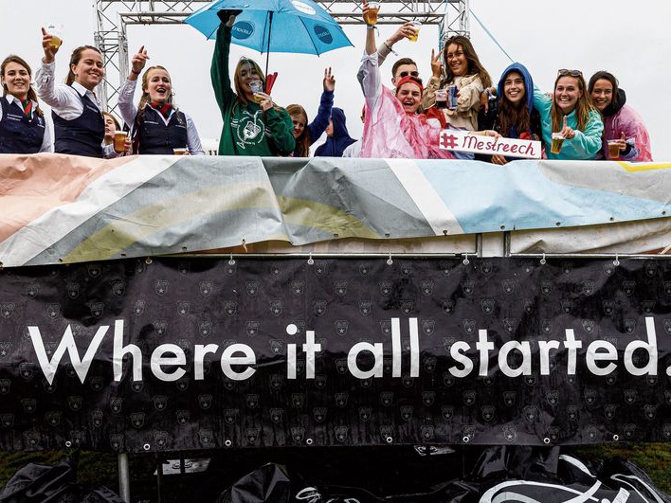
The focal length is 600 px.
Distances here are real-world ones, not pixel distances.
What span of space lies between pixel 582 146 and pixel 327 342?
243 centimetres

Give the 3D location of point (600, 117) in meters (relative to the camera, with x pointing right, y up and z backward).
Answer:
(1.92, 0.97, -4.52)

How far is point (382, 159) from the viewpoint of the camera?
3.51m

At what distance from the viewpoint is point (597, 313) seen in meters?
3.64

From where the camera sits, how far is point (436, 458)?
4.97 metres

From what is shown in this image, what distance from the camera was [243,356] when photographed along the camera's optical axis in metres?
3.29

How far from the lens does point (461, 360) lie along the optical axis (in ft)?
11.3

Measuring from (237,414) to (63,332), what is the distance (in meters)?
1.06

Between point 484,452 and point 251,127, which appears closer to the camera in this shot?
point 484,452

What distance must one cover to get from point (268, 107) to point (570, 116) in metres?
2.24

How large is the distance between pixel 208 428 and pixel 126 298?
861mm

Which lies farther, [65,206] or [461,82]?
[461,82]

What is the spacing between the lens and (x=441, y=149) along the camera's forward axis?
426 centimetres

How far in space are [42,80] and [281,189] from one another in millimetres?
2288

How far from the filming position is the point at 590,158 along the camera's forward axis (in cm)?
457

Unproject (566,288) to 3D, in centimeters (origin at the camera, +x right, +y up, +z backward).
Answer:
(137, -23, -363)

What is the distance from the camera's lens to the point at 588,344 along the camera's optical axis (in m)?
3.57

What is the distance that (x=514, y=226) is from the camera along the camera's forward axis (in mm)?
3555

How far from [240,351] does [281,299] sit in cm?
38

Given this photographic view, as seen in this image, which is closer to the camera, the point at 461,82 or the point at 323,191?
the point at 323,191

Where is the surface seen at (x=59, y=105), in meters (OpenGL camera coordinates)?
(-2.13, 1.12, -4.58)
